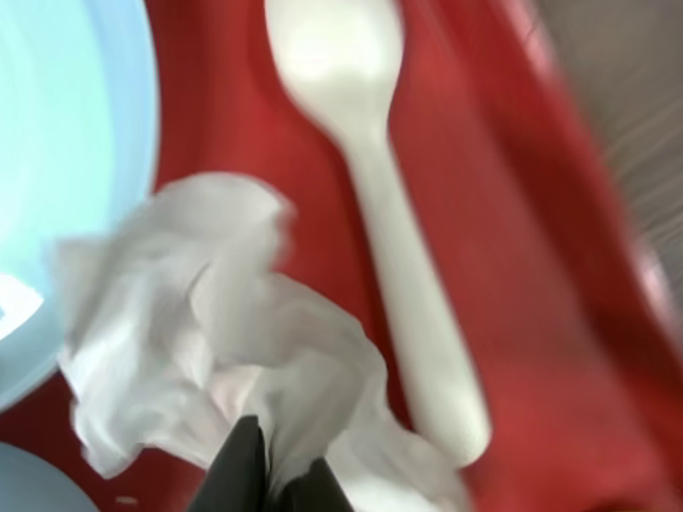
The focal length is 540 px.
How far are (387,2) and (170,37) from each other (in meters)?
0.057

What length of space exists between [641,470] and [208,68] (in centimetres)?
18.2

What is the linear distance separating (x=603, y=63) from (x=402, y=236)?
74 millimetres

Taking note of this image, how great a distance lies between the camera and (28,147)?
0.134 m

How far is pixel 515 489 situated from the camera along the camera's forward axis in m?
0.178

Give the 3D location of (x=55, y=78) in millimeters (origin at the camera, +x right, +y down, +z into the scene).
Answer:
(-75, -47, 131)

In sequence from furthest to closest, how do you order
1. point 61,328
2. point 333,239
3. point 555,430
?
1. point 555,430
2. point 333,239
3. point 61,328

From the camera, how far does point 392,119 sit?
0.485 feet

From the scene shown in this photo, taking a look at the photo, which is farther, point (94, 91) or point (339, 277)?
point (339, 277)

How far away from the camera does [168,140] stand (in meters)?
0.141

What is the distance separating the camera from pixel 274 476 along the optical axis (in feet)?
0.247

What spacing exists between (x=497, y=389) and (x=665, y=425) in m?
0.053

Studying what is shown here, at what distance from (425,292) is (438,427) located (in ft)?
0.134

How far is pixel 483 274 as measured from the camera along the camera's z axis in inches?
6.34

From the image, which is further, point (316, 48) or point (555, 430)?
point (555, 430)

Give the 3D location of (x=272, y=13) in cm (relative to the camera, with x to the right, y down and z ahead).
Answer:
(-1.8, -6.1, 13.3)

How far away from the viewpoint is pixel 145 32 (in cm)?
13.0

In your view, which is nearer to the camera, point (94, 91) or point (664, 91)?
point (94, 91)

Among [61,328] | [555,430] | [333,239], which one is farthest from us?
[555,430]

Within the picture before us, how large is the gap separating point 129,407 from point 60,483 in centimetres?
5.3

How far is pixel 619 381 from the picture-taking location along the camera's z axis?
174 millimetres

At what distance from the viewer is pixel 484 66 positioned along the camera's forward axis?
0.145 m

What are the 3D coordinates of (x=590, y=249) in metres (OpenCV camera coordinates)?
(0.069, -0.002, 0.158)
